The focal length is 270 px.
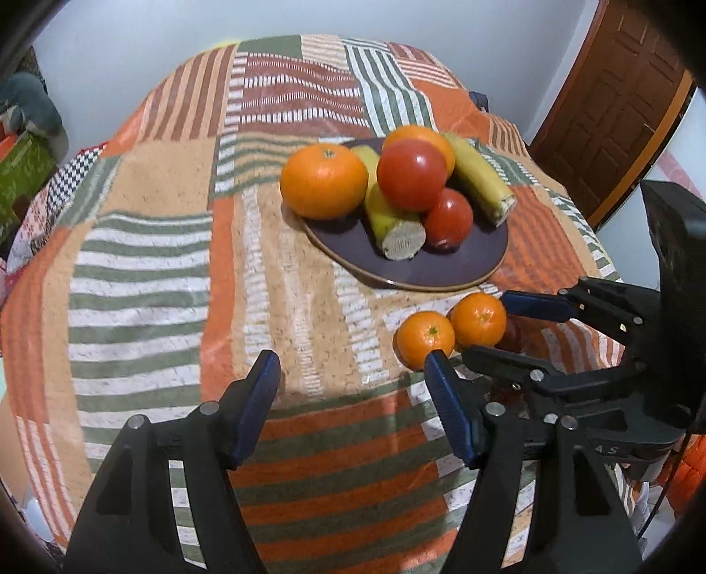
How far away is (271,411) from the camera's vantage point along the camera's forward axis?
0.14m

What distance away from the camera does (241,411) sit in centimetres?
7.4

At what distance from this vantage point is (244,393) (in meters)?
0.08

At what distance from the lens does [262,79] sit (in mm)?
281

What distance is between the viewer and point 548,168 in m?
1.58

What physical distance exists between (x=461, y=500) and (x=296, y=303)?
16.3cm

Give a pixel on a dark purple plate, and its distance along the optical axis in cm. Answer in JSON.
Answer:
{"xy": [446, 269], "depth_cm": 19.8}

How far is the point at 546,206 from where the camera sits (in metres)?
0.28

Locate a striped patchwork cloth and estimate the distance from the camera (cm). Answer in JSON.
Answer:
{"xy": [146, 282], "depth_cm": 15.9}

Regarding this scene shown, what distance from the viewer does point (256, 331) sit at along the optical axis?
0.527 ft

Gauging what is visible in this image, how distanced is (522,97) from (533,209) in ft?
6.32

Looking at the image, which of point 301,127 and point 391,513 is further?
point 301,127

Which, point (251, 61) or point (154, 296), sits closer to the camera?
point (154, 296)

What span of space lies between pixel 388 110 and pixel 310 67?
14.5 cm

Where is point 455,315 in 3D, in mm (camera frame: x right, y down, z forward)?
(63, 19, 161)

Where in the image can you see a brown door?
(618, 110)

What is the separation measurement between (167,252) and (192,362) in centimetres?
9.9

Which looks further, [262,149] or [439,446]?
[262,149]

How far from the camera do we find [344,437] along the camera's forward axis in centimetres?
13.3

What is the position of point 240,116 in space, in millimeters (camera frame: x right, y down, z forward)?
(-143, -214, 275)
